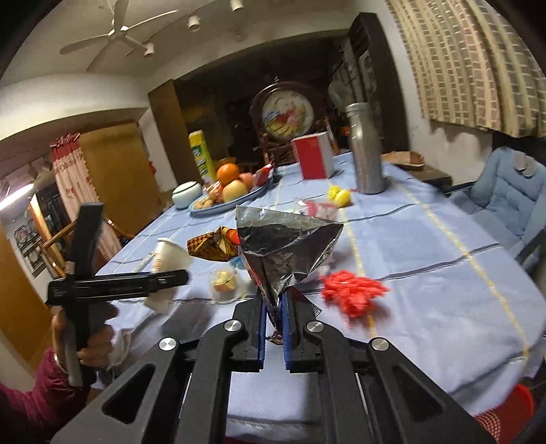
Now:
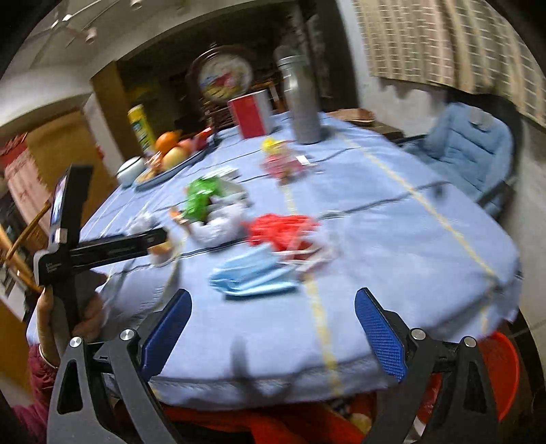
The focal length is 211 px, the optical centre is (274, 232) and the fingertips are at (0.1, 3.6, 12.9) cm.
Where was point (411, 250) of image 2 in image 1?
[463, 314]
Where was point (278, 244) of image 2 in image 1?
[351, 303]
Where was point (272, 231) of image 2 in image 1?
[346, 291]
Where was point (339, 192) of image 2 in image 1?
[402, 252]
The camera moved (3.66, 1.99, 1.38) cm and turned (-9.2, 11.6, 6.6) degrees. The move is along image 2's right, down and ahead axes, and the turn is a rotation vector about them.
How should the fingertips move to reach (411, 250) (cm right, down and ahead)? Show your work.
Same point in image 1: (463, 314)
Lens distortion: too large to triangulate
Depth ~ 16.4 cm
Right of the camera ~ 12.6 cm
Down from the camera ~ 1.6 cm
From the fingertips = (right, down, depth) - fingertips = (12.6, 1.6, 16.4) - (0.1, 3.6, 12.9) = (12.5, -2.0, 3.5) cm
Between the fingers? no
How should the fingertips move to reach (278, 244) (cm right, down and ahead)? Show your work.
Same point in image 1: (351, 303)
Lens distortion: too large to triangulate
Depth ~ 18.1 cm
Right of the camera = (x - centre x) * depth / focal length = (278 - 274) * 18.1 / 211 = 0.3 cm
Down from the camera = (y - centre y) * depth / focal length = (244 - 232) * 18.1 / 211 = 1.0 cm
From the fingertips = (right, down, depth) - fingertips = (0.3, 1.0, 18.1) - (0.1, 3.6, 12.9) = (0.2, -2.6, 5.2) cm
Between the fingers? no
